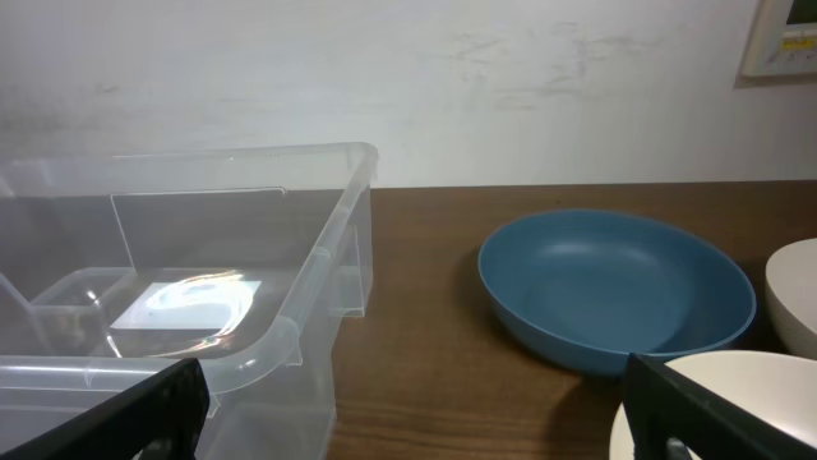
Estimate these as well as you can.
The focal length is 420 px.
What is the distance that the fingertips are from the white bowl at (761, 381)? Answer in a sentence.
The fingertips are 10 inches from the white bowl at (761, 381).
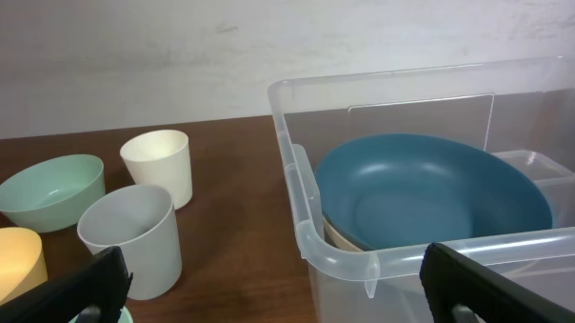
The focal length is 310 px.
What is the distance that the fingertips are from the yellow bowl at (9, 267)? Answer in a sentence.
The fingertips are 14 inches from the yellow bowl at (9, 267).
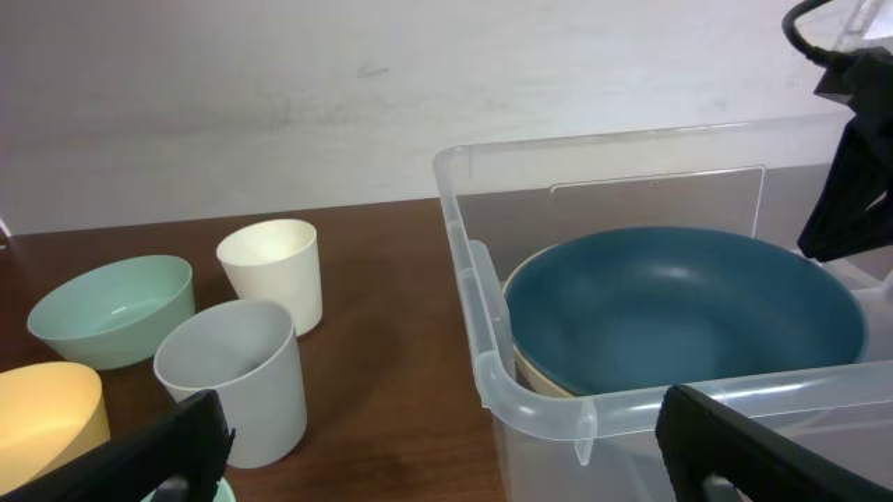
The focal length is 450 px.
What is the distance that the fingertips are from the yellow bowl at (53, 423)? Answer in a sentence.
The fingertips are 14 inches from the yellow bowl at (53, 423).
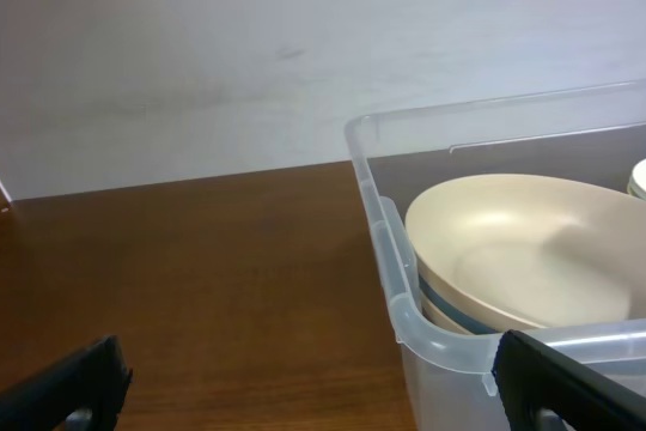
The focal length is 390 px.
What is the distance that the fingertips are from the container at (574, 135)? Answer in a sentence.
The fingertips are 15 inches from the container at (574, 135).
